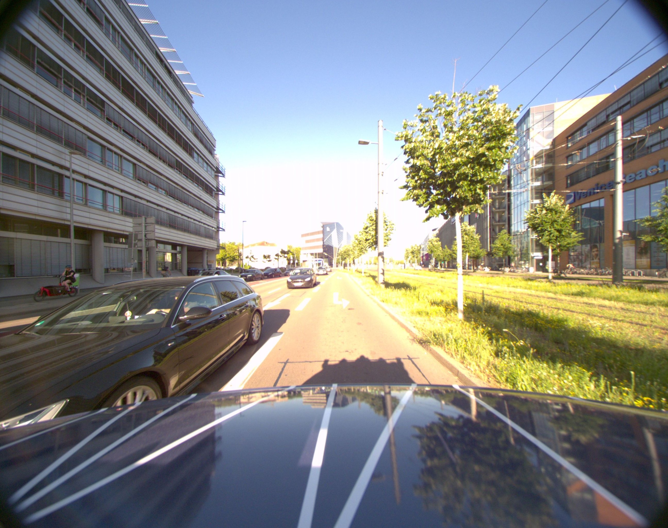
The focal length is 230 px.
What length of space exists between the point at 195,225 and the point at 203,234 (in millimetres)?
2446

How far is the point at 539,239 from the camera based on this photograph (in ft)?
56.0

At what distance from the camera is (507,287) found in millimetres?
16564

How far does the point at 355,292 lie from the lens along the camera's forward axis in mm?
14073

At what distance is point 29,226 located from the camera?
13.6m

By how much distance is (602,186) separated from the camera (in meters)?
31.4

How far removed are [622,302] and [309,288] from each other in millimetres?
15530

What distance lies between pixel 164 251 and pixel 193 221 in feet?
19.7

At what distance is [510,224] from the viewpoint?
5838 centimetres

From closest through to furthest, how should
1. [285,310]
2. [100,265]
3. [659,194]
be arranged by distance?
[285,310] → [100,265] → [659,194]

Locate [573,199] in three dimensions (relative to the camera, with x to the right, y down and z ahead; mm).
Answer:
(36888, -10395, 36379)

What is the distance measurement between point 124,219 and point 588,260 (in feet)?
184

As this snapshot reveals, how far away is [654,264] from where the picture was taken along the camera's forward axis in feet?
85.6

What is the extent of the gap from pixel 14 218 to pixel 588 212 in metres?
63.0

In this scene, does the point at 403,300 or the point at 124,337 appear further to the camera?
the point at 403,300

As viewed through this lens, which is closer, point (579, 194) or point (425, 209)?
point (425, 209)

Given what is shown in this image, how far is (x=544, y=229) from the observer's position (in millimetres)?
16607

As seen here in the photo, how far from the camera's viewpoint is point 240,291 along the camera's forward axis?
4710mm

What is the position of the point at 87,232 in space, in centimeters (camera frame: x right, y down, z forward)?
(-1806, -249, 1709)

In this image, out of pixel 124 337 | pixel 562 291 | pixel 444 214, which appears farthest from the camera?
pixel 562 291

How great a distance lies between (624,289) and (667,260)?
900 inches

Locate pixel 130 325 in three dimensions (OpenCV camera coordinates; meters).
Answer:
(-2.90, 0.83, 3.32)

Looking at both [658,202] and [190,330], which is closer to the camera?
[190,330]
